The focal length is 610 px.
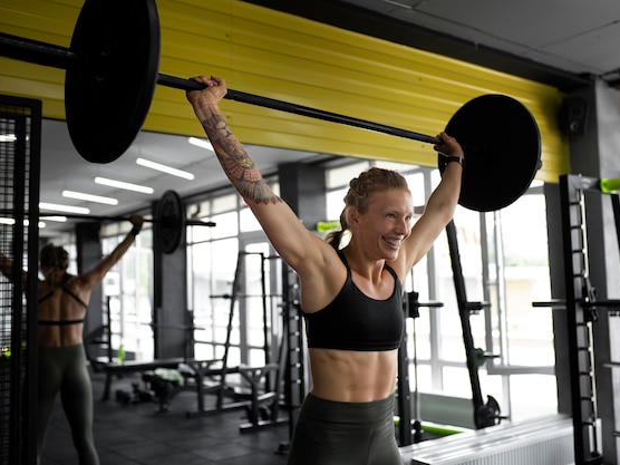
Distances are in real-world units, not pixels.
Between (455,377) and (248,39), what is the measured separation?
14.2 feet

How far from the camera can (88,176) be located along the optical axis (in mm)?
8280

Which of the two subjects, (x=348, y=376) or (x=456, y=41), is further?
(x=456, y=41)

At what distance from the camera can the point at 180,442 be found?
5291 mm

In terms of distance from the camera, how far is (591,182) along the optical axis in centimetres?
363

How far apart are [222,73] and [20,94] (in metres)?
0.91

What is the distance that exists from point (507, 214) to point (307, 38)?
2.90 meters

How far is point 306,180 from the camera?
6859mm

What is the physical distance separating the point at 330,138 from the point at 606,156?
2370 mm

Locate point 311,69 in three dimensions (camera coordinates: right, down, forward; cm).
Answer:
(1, -85, 319)

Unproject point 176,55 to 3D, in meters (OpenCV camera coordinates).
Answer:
(-0.59, -0.79, 2.71)

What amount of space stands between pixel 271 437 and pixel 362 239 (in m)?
4.19

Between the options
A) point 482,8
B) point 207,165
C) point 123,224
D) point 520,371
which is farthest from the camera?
point 123,224

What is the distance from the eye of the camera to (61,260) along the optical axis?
12.1 feet

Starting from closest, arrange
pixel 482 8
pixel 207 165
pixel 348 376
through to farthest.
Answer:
pixel 348 376 → pixel 482 8 → pixel 207 165

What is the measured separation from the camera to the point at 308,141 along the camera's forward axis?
320cm

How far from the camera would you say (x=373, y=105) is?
3434mm

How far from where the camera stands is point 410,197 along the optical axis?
1.72 meters

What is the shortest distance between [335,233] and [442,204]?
40cm

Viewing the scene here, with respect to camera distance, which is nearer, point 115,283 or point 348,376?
point 348,376

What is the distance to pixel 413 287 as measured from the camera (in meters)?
3.92

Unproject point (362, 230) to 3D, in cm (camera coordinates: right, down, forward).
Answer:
(15, -1, 170)

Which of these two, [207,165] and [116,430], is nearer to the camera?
[116,430]
